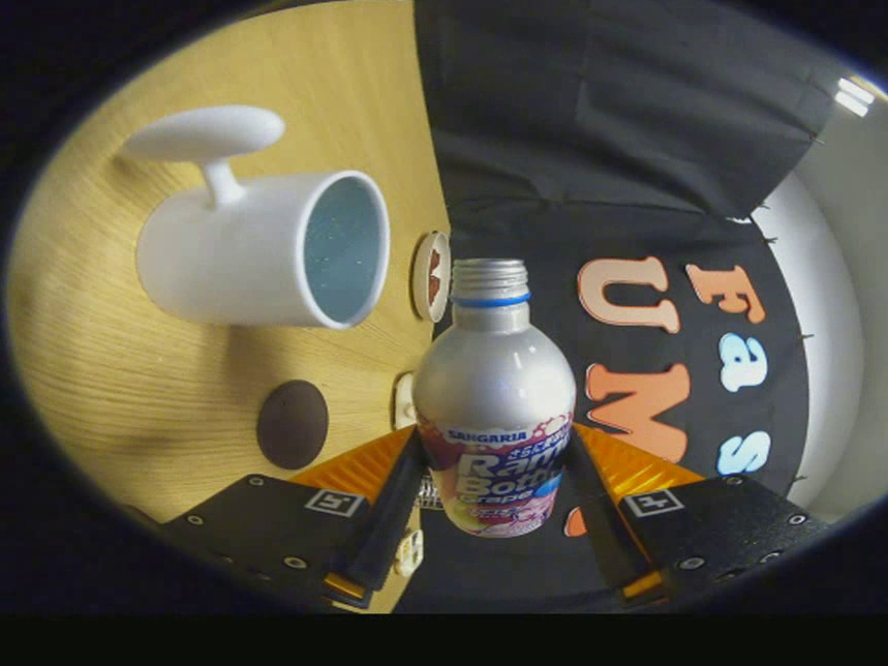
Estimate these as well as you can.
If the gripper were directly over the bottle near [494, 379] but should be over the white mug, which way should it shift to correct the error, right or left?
left
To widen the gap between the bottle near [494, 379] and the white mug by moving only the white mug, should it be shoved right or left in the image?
left
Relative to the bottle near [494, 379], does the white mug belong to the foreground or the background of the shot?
the foreground
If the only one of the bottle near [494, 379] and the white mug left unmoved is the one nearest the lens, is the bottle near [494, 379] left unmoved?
no
